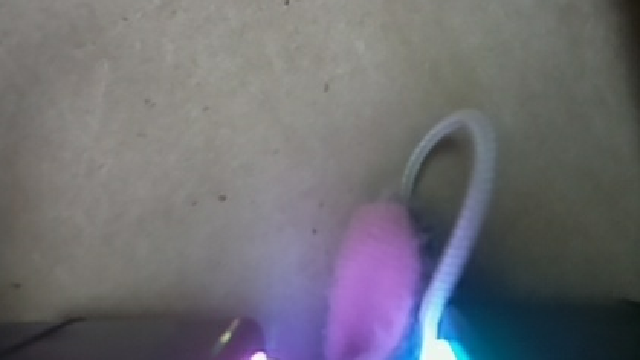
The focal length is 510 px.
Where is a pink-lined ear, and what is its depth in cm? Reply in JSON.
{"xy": [378, 264], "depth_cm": 6.9}
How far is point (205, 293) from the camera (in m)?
0.070
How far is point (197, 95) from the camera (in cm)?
6.9
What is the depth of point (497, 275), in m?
0.072
